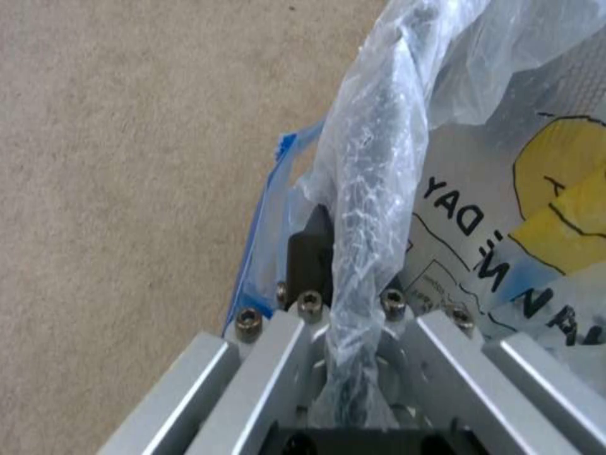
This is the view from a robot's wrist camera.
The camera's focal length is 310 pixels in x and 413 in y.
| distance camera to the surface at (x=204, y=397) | 75 mm. |
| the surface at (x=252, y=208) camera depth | 439 mm. |
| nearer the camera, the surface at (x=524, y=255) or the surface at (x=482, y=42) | The surface at (x=482, y=42). |
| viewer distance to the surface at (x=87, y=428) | 335 mm. |
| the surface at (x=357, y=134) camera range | 95 mm. |
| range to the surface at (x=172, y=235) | 405 mm. |
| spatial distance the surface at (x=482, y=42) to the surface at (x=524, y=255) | 122 mm. |
